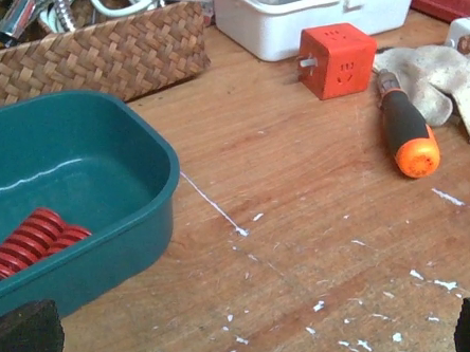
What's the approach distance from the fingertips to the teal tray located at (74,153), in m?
0.247 m
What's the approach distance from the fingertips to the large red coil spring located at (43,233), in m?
0.150 m
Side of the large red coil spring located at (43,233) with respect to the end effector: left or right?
left
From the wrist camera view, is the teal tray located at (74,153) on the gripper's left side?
yes
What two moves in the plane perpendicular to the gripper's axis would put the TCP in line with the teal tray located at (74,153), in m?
0.156 m to the left, 0.063 m down
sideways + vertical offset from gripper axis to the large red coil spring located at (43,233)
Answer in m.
0.139 m to the left, 0.078 m down
